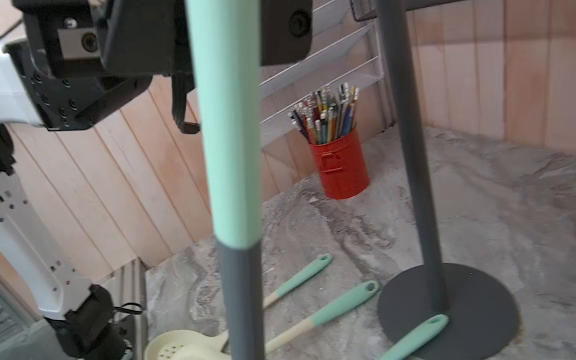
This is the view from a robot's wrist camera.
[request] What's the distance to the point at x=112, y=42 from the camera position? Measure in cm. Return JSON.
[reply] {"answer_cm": 9.6}
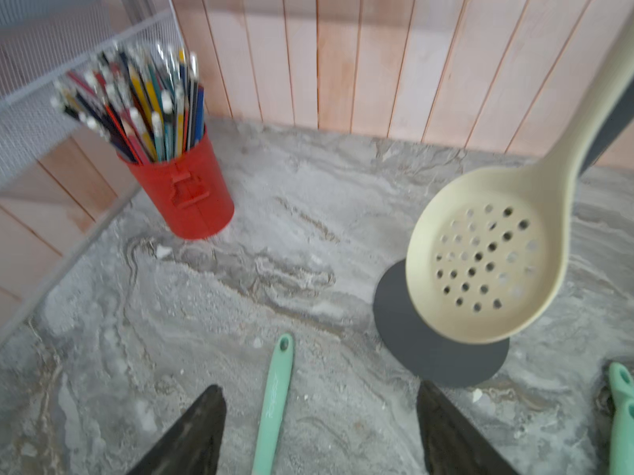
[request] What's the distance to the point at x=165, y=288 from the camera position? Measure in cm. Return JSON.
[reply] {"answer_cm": 31.4}
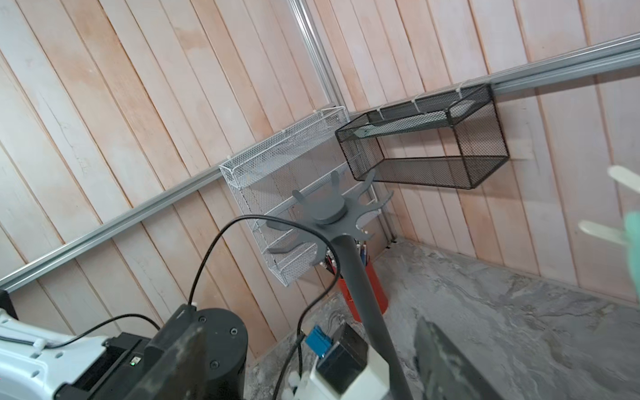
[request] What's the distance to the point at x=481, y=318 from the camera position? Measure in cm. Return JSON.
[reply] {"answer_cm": 60.6}
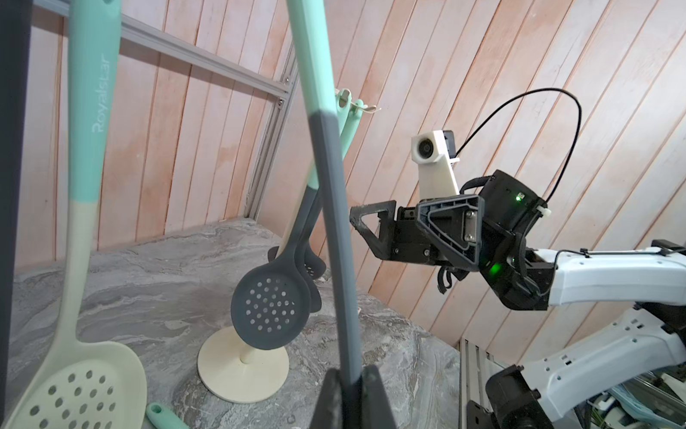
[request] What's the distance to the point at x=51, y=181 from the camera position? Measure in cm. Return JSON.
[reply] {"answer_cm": 47.5}
